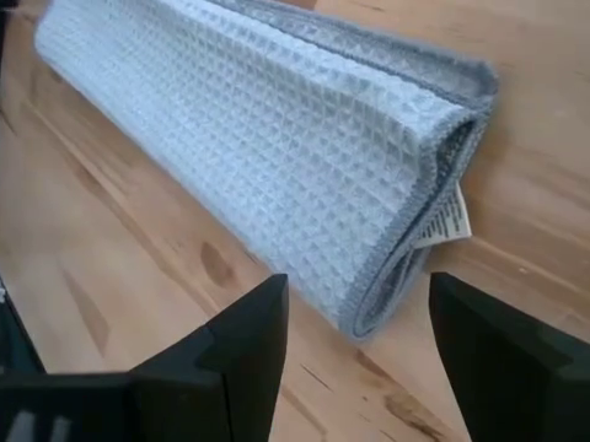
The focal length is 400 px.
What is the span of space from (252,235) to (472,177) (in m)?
0.096

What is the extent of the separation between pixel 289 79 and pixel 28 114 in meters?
0.367

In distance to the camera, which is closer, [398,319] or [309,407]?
[398,319]

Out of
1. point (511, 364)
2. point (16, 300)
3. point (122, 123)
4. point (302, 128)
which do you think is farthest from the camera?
point (16, 300)

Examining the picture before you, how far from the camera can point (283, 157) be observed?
17.4 centimetres

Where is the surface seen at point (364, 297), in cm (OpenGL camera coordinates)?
(2.5, -2.8, -14.2)

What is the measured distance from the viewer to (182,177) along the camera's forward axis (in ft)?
0.723

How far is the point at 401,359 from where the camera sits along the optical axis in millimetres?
151

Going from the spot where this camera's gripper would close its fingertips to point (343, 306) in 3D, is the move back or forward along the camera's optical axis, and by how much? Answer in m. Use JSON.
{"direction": "forward", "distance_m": 0.038}

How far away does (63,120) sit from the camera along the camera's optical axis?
0.359 meters

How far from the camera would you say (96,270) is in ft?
1.068

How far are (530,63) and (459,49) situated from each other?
0.024 metres

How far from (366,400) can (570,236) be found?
3.95 inches

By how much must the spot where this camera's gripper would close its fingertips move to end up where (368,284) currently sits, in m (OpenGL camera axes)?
(0.007, -0.003, -0.032)

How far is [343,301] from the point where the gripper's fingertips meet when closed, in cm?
4.0

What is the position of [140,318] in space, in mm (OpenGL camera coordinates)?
(-105, -67, -281)

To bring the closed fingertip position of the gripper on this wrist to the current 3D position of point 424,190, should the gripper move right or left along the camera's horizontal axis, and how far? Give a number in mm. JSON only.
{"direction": "right", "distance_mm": 24}

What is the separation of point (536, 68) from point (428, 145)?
40 mm

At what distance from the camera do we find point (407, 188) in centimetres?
13.3

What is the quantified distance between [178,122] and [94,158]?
0.129m

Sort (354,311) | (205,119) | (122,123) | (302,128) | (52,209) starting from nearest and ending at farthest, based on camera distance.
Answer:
(354,311), (302,128), (205,119), (122,123), (52,209)

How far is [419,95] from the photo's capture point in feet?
0.431

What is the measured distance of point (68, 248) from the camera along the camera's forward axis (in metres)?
0.362

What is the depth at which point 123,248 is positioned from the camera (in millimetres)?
293

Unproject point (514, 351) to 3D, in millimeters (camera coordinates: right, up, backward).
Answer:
(36, -22, -63)

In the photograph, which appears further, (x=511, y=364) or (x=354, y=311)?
(x=354, y=311)

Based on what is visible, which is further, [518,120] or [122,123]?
[122,123]
